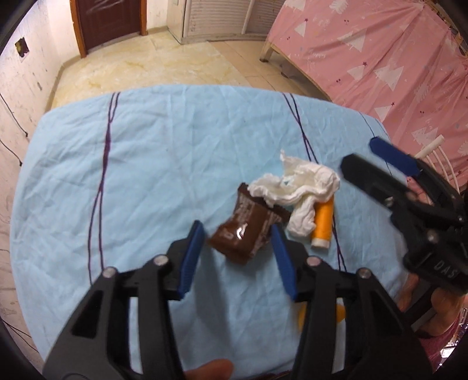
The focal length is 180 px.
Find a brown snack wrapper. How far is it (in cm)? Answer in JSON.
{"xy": [244, 232], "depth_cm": 11.8}
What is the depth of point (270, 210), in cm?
13.2
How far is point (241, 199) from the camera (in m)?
0.133
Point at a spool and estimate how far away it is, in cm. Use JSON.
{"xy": [321, 236], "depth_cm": 13.3}
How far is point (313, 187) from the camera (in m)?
0.135
